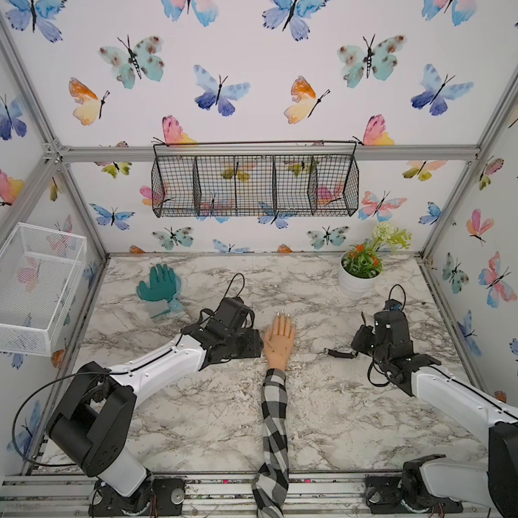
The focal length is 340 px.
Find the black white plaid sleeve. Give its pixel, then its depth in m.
(275, 470), 0.745 m
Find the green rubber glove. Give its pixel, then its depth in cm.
(165, 284), 114.1 cm
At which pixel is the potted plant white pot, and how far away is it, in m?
(361, 264), 0.998 m
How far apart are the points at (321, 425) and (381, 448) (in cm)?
14.9
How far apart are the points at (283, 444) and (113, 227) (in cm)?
88.1
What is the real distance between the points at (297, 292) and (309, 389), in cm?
33.8
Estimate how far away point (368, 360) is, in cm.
97.3
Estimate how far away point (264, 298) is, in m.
1.12
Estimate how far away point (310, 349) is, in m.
0.99
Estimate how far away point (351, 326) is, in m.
1.05
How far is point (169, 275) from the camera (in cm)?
115.0
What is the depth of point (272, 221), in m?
1.17
